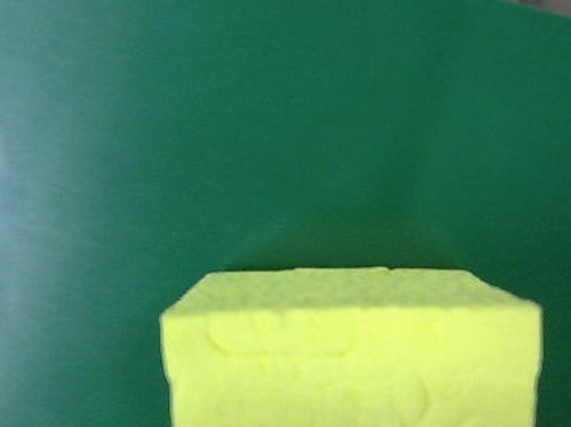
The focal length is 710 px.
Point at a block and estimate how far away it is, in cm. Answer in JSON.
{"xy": [358, 409], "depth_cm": 11.6}
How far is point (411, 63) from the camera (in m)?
0.16
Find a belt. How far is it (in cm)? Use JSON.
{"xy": [101, 142], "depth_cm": 16.8}
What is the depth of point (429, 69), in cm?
16.2
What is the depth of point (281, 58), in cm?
16.4
